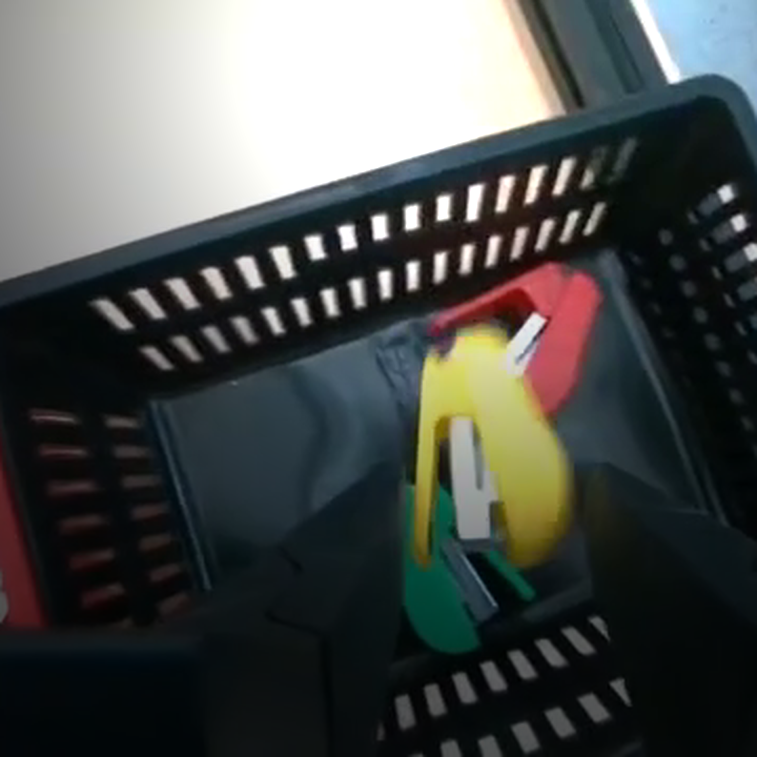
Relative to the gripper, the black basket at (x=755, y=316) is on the right.
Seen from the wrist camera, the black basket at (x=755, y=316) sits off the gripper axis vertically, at 0.7 inches up.
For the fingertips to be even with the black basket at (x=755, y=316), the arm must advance 1.8 inches.
